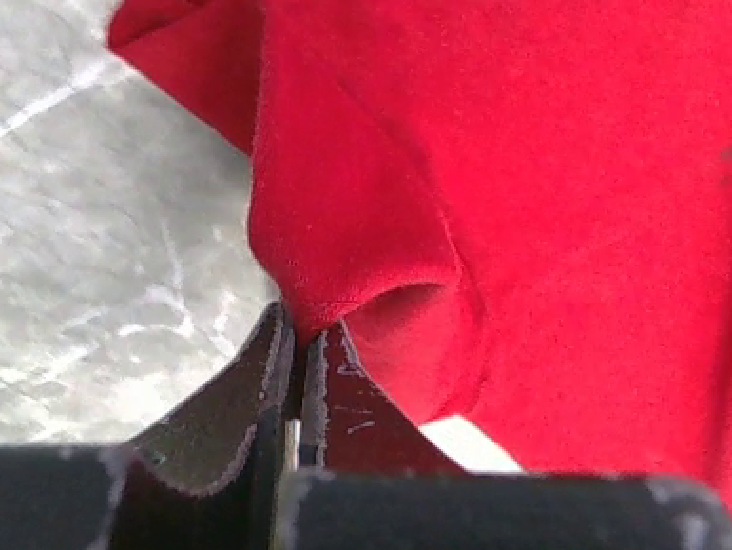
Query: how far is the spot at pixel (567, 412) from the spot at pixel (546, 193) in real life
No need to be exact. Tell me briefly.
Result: Just about 120 millimeters.
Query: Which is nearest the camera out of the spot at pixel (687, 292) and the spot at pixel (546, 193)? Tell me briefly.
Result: The spot at pixel (546, 193) is closer to the camera.
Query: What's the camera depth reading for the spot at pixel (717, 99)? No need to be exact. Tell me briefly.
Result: Somewhere near 289 millimeters.
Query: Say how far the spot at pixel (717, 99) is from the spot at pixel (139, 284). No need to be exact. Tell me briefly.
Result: 227 millimeters or so.
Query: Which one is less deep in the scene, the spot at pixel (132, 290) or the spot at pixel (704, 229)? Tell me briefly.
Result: Pretty sure it's the spot at pixel (132, 290).
